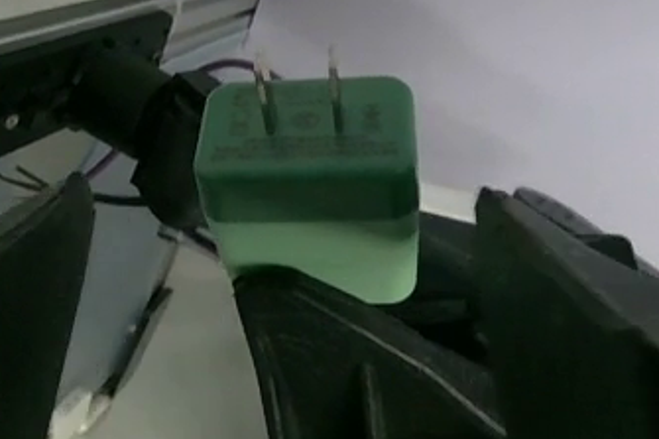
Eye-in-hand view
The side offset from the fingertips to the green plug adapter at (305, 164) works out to 0.2 inches right.
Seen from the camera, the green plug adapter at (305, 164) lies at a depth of 5.4 inches.
